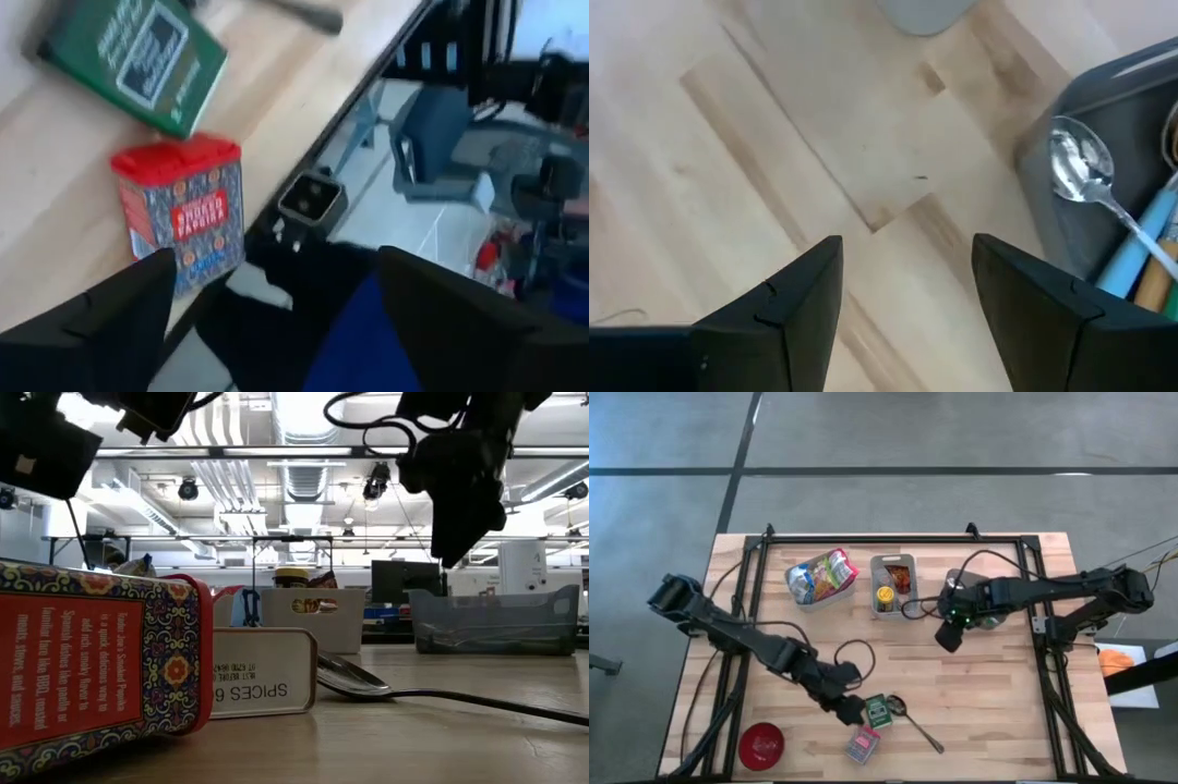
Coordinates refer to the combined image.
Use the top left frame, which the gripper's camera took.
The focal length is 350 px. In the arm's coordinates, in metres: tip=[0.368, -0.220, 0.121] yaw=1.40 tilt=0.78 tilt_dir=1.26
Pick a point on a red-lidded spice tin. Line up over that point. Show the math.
Red-lidded spice tin: at (183, 209)
Going straight down, the gripper lands at: (122, 174)
Offset right in the picture ≈ 0.024 m
Offset up in the picture ≈ -0.022 m
Picture right, in the arm's axes = (cos(yaw), sin(yaw)) = (cos(1.40), sin(1.40)) = (0.170, 0.985)
Picture up, in the arm's axes = (-sin(yaw), cos(yaw)) = (-0.985, 0.170)
Move = offset right * picture right + offset up * picture up = 0.024 * (0.170, 0.985) + (-0.022) * (-0.985, 0.170) = (0.026, 0.020) m
New position = tip + move = (0.368, -0.220) + (0.026, 0.020) = (0.394, -0.200) m
Distance to move = sqrt(0.026^2 + 0.020^2) = 0.033 m
Lined up to begin with (within 0.02 m)? 0.033 >= 0.02, so no
